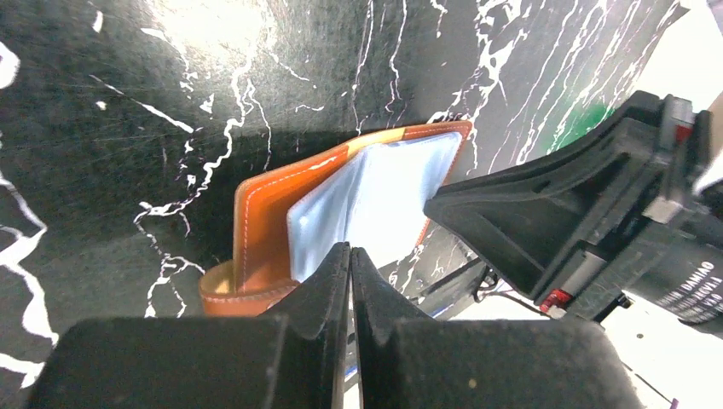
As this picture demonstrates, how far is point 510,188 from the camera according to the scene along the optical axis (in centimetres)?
18.5

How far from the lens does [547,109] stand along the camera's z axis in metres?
0.291

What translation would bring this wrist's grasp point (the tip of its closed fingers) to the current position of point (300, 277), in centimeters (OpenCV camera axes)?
(-2.0, 1.1, 0.4)

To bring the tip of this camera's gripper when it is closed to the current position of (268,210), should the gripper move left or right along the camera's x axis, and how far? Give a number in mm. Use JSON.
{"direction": "left", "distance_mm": 30}

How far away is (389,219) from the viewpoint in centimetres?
21.5

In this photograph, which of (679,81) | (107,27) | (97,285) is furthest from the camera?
(679,81)

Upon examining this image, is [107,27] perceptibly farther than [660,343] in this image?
No

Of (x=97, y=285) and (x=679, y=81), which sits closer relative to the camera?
(x=97, y=285)

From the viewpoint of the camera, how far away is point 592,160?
0.488ft

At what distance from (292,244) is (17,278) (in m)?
0.089

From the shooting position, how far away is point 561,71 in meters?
0.262

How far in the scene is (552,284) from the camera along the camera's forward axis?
177 millimetres

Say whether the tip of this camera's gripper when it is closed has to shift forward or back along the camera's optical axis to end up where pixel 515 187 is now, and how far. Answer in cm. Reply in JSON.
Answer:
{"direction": "forward", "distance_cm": 3.3}

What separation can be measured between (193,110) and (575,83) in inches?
11.71

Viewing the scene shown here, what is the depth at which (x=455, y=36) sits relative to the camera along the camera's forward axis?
0.172 m

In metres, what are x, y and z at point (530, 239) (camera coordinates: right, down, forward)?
(0.091, 0.016, 0.189)

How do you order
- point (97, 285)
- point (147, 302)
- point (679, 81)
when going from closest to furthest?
point (97, 285)
point (147, 302)
point (679, 81)

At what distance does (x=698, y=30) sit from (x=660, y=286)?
33.3 cm

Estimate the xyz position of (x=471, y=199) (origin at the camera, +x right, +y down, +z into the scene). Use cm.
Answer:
(6.5, -0.5, 20.5)

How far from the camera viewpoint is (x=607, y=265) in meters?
0.152

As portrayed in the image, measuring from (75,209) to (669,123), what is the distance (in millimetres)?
215

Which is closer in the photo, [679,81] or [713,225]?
[713,225]

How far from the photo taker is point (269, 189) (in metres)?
0.137

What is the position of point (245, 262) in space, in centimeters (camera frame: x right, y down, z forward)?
(-4.2, 2.1, 14.2)

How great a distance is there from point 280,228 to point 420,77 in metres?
0.097

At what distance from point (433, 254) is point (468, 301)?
0.815 ft

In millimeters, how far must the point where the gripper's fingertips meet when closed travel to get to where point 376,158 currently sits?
52
